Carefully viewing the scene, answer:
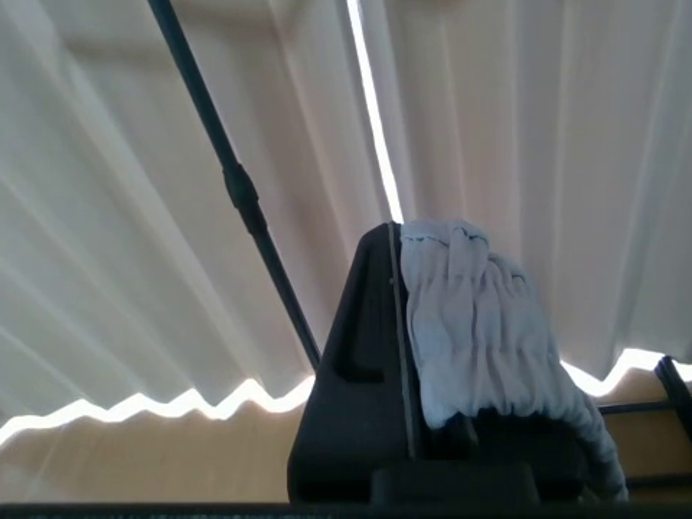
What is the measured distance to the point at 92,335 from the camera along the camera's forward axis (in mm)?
1185

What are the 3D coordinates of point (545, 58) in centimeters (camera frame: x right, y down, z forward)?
(27.9, -28.0, 64.0)

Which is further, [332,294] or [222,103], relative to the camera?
[332,294]

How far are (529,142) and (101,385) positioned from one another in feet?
4.199

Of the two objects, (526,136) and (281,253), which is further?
(281,253)

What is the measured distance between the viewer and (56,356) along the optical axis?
1.271 m

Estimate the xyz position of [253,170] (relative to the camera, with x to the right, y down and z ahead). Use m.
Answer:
(-0.148, -0.144, 0.779)

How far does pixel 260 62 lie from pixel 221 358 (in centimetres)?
80.5

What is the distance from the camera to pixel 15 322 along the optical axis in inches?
46.16

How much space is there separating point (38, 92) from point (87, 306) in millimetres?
519

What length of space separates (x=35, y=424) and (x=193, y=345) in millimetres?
717

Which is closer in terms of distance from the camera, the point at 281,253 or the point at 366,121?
the point at 366,121

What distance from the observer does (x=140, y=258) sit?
3.292 ft

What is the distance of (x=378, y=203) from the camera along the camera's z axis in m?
0.802

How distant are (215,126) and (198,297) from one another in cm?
59.0

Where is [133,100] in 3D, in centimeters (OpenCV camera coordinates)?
(-31.1, -23.5, 71.5)

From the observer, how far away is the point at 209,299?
1.024 meters

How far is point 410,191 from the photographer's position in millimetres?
784

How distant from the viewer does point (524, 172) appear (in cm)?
74.6

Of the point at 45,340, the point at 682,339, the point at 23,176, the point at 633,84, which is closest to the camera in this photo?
the point at 633,84

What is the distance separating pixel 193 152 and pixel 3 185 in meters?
0.362

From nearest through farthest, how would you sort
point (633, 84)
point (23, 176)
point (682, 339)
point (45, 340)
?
point (633, 84) → point (23, 176) → point (682, 339) → point (45, 340)

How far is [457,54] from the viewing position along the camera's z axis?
656 millimetres
